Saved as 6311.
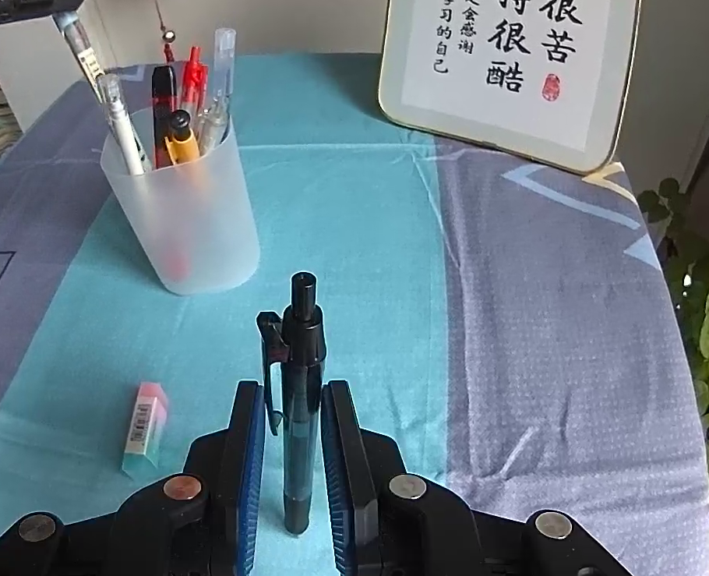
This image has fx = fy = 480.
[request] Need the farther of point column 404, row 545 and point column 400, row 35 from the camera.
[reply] point column 400, row 35
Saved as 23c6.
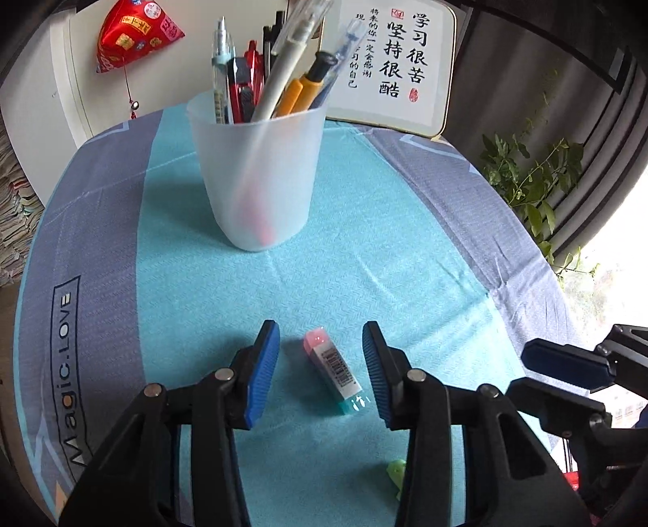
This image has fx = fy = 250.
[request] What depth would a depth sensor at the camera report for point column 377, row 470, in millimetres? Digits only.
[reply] 101
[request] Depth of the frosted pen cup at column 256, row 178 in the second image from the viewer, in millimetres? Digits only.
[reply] 115
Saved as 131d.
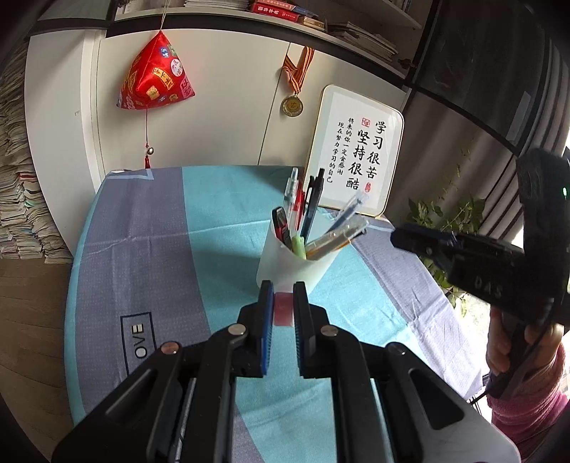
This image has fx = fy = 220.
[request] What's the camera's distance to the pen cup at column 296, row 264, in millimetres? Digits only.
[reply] 192
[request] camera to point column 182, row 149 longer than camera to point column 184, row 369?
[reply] Yes
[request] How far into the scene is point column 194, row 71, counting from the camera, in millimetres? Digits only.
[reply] 409
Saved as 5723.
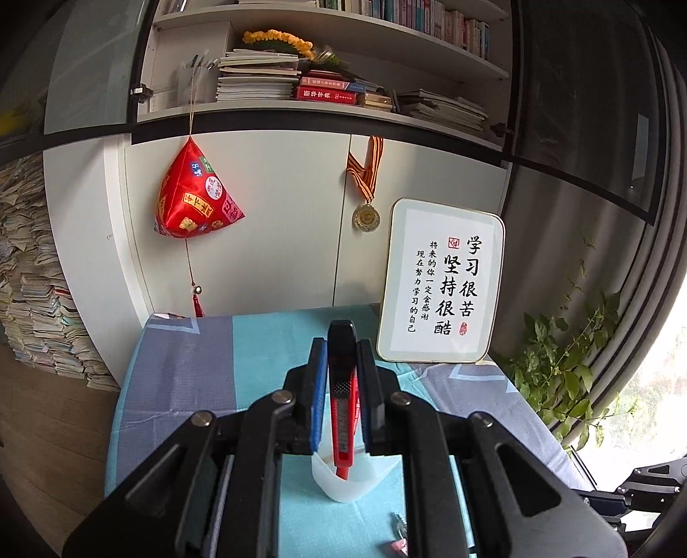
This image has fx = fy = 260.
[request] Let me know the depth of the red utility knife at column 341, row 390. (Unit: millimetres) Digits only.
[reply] 119
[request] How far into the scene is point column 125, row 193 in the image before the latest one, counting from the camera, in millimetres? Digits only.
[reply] 303
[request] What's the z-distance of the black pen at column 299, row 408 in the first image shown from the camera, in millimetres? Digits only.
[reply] 117
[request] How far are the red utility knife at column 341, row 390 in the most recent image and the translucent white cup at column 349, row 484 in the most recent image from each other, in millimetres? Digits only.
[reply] 115
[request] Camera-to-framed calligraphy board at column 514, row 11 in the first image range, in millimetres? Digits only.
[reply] 300
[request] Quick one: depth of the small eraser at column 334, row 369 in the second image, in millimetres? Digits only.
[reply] 116
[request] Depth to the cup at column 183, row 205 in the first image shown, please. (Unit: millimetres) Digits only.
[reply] 222
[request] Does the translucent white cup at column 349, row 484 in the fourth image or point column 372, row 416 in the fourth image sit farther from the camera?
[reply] translucent white cup at column 349, row 484 in the fourth image
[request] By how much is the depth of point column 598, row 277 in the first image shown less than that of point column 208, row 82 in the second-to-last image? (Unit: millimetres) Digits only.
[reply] 172
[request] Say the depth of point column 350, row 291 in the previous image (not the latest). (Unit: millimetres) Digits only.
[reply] 292
